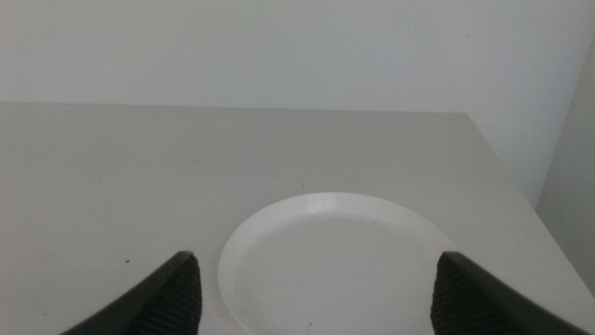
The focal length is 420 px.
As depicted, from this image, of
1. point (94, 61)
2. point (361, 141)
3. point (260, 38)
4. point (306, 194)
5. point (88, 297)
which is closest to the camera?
point (88, 297)

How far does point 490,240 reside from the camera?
37.2 centimetres

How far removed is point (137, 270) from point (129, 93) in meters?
0.402

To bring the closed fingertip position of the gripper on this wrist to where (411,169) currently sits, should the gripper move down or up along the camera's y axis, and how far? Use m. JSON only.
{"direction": "up", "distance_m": 0.032}

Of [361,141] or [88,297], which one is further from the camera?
[361,141]

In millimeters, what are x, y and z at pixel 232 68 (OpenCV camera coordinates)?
(-87, -151, 626)

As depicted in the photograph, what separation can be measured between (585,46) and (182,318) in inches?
26.53

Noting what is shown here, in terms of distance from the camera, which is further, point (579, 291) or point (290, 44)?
point (290, 44)

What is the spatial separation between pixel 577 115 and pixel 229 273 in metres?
0.558

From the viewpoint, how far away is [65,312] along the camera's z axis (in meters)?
0.304

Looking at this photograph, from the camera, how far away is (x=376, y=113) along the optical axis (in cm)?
63.2

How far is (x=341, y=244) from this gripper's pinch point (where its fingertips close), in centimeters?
24.9

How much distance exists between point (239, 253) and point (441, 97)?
0.424 m

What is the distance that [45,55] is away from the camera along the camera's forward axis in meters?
0.643

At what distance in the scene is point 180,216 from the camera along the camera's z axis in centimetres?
40.6

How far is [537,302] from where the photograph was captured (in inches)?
12.17

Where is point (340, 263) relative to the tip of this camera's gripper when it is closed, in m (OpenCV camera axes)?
(0.033, 0.045, 0.224)

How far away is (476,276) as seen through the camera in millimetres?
99

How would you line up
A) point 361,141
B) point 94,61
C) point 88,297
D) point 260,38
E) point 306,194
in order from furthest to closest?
point 94,61, point 260,38, point 361,141, point 306,194, point 88,297

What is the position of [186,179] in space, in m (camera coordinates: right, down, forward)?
(-0.117, 0.011, 0.468)

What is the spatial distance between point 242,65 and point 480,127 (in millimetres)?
374

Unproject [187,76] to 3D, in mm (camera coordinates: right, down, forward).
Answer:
(-158, -141, 641)

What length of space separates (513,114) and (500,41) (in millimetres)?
116

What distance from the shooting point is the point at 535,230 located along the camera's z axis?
386 millimetres

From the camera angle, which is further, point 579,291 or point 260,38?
point 260,38

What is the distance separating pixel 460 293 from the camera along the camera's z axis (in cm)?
10.2

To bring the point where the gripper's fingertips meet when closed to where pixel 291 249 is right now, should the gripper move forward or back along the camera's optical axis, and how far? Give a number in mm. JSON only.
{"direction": "forward", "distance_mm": 238}
